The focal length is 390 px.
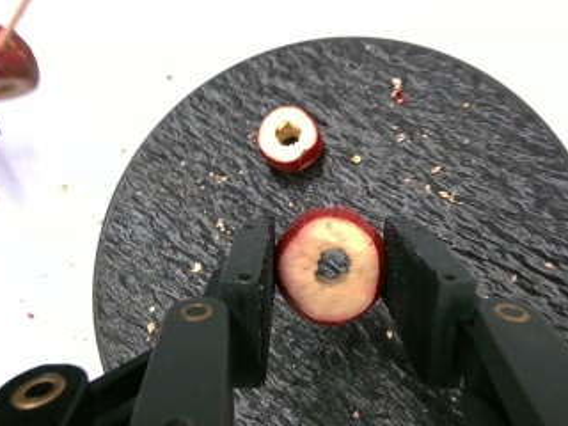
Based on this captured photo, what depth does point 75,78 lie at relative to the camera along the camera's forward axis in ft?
0.845

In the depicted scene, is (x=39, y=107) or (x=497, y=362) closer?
(x=497, y=362)

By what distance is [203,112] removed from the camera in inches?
7.78

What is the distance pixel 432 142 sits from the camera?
0.555 ft

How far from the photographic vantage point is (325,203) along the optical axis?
17.8 centimetres

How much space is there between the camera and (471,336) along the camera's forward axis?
65 millimetres

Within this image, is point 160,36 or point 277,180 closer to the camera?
point 277,180

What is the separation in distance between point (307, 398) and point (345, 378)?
0.017m

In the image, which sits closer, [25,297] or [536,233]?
[536,233]

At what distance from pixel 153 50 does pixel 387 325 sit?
21.6 centimetres

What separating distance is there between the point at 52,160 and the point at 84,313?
0.100m

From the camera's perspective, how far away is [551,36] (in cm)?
18.3

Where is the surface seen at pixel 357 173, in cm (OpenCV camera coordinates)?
(3.4, -1.8, 17.8)

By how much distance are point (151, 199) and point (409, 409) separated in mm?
147

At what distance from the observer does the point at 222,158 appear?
0.637 feet

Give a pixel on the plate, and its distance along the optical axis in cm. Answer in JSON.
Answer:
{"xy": [489, 213], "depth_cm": 15.4}

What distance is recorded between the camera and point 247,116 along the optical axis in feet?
0.641

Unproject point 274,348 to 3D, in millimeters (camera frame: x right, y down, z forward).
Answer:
(-4, 58, 165)
